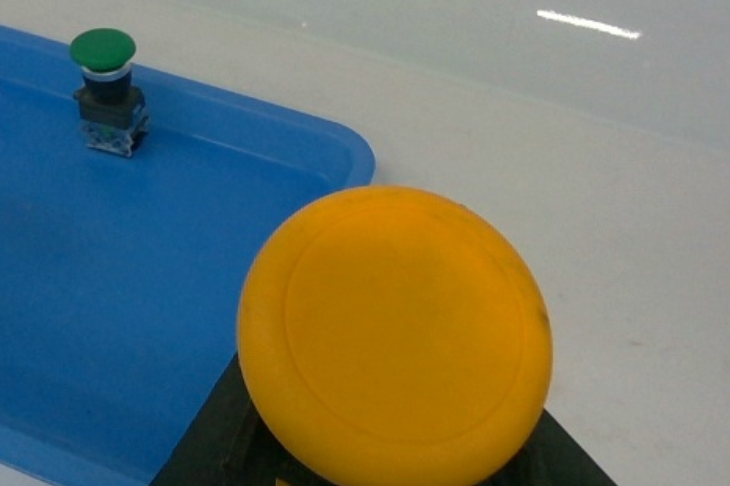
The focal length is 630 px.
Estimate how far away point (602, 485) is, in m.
0.067
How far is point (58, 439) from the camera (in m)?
0.287
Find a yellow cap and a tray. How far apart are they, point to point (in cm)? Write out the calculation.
Yellow cap: pixel (395, 331), depth ~ 7.1 cm
Tray: pixel (36, 315), depth ~ 32.9 cm
Gap in the image plane ~ 15.6 cm
Depth gap = 32.9 - 7.1 = 25.8 cm
Straight-line distance = sqrt(gap in the image plane**2 + depth gap**2) = sqrt(15.6**2 + 25.8**2) = 30.1 cm
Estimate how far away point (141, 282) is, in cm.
35.0
